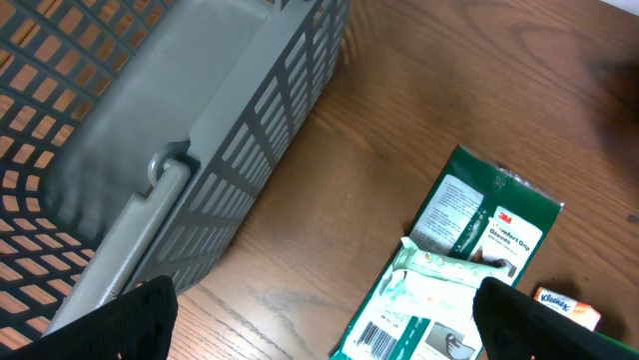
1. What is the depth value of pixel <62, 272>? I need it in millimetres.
Estimated at 299 millimeters.
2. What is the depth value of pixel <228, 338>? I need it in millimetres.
Estimated at 374 millimeters.
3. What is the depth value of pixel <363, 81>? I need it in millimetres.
Estimated at 433 millimeters.
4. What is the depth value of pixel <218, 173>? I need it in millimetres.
Estimated at 189 millimeters.
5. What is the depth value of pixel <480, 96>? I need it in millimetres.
Estimated at 426 millimeters.
